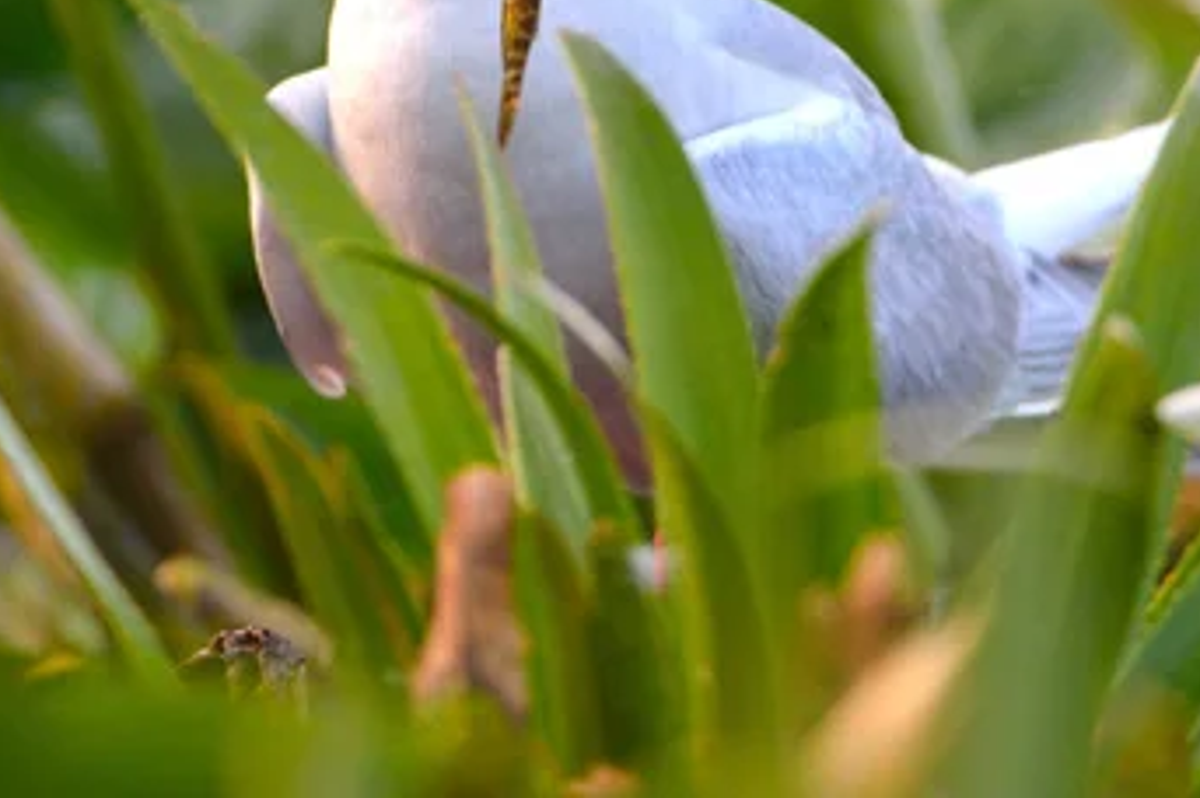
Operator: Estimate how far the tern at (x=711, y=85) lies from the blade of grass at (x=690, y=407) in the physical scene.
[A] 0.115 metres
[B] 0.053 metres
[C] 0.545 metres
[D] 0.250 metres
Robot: [B] 0.053 metres
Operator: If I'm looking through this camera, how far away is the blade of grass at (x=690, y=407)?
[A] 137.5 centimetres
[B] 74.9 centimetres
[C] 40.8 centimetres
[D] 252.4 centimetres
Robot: [B] 74.9 centimetres
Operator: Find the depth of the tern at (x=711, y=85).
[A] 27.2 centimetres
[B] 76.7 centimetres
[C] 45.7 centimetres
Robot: [B] 76.7 centimetres
